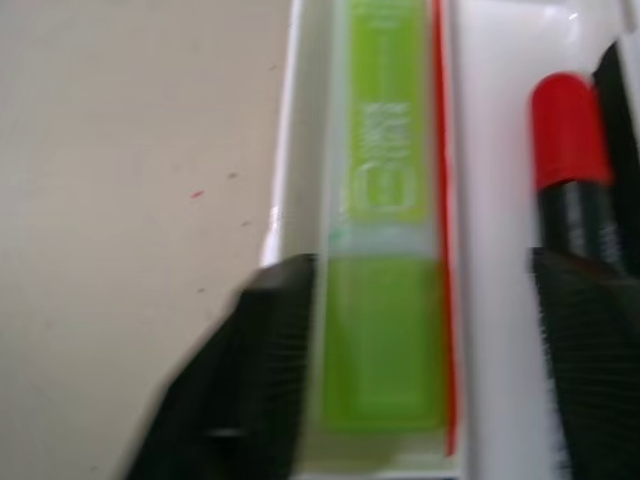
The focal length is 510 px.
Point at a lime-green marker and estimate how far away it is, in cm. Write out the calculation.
Pixel: (383, 287)
Endpoints: (330, 204), (433, 204)
Size in the image = 433 - 330 = 103 px
Actual size ≈ 2.4 cm
Distance = focal length * actual size / size in the image = 510 * 2.4 / 103 = 11.9 cm
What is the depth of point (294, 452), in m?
0.084
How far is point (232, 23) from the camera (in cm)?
14.5
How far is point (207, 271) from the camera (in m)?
0.119
